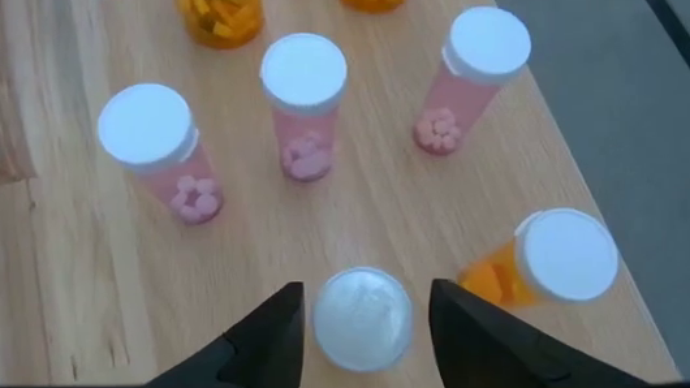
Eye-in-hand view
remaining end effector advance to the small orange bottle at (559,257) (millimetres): 7
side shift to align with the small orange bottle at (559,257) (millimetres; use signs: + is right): +51
